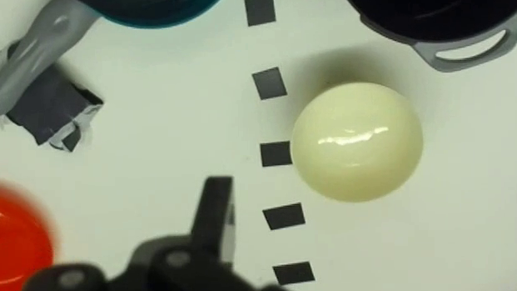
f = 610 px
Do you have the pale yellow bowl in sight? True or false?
true
